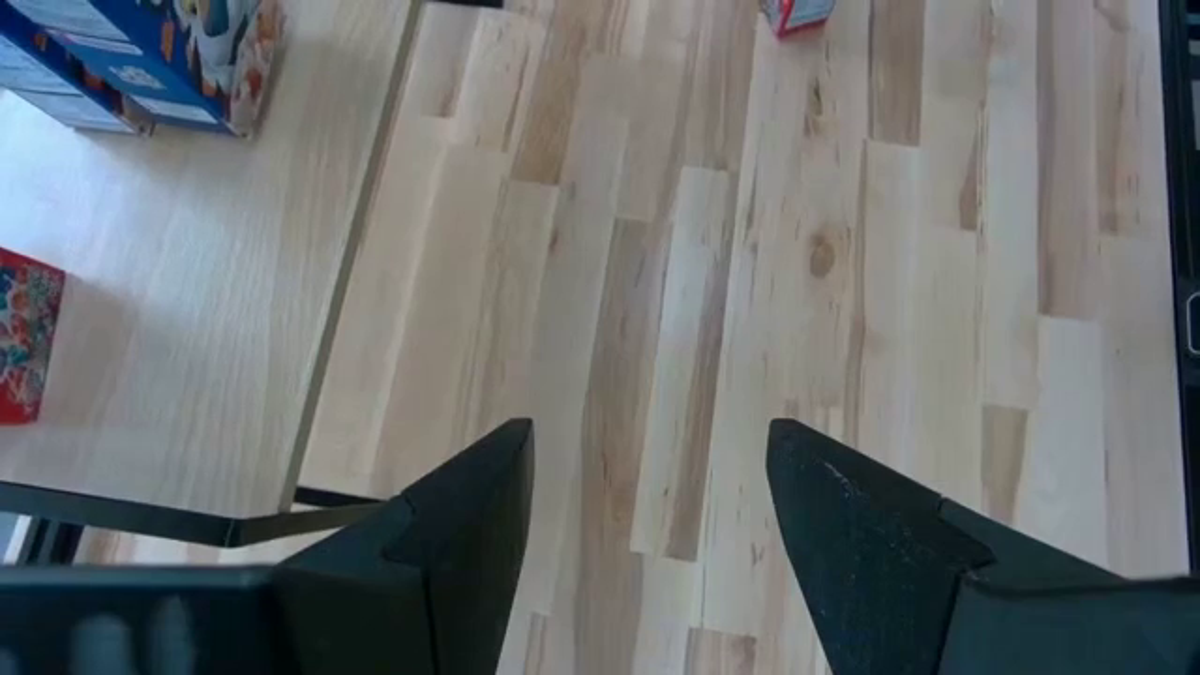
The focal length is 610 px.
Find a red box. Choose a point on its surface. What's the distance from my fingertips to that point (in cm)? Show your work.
Where the fingertips would meet: at (660, 449), depth ≈ 11.0 cm
Red box: at (30, 280), depth ≈ 27.0 cm
Forward = object depth - fingertip depth = 27.0 - 11.0 = 16.0 cm
Right of the fingertips ≈ -26.7 cm
Down from the fingertips ≈ -4.7 cm
Straight-line distance = √(forward² + right² + down²) = √(16.0² + (-26.7)² + (-4.7)²) = 31.5 cm
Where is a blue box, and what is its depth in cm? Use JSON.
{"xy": [180, 53], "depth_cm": 24.9}
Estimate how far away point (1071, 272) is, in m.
0.438
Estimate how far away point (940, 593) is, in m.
0.061
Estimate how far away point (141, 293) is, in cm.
28.5
